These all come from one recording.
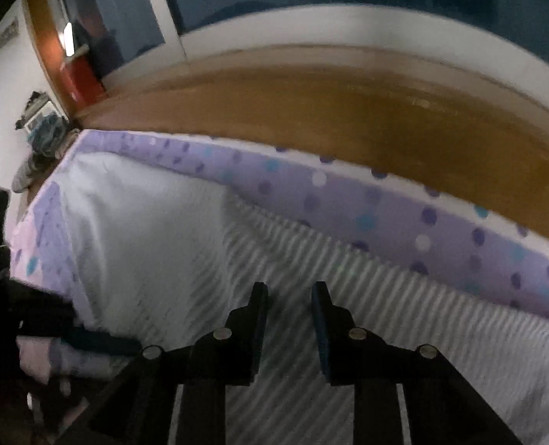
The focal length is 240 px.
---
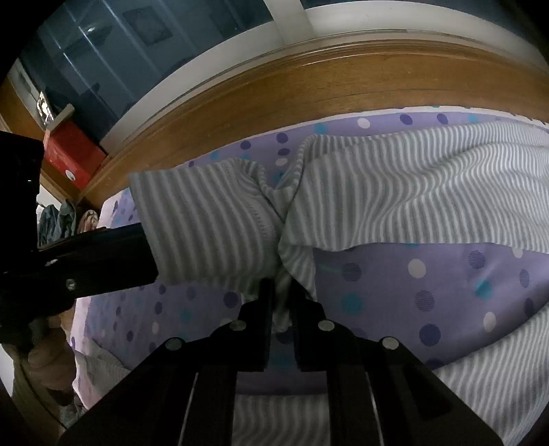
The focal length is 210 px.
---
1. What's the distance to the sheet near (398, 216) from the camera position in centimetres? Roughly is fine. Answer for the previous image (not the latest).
It's roughly 14 centimeters from the lens.
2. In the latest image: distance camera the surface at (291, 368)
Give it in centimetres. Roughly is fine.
It's about 11 centimeters away.
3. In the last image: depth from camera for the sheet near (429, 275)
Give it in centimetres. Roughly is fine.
The depth is 10 centimeters.
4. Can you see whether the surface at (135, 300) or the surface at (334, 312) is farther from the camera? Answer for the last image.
The farther one is the surface at (135, 300).
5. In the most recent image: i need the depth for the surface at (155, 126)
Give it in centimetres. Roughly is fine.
Depth: 23 centimeters.
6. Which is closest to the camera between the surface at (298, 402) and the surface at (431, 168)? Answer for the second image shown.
I'd say the surface at (298, 402).
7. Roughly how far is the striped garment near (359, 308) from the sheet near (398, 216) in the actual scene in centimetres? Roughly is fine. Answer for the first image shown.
I get 6 centimeters.
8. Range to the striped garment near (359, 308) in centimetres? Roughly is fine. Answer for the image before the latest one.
The striped garment near (359, 308) sits about 11 centimeters away.
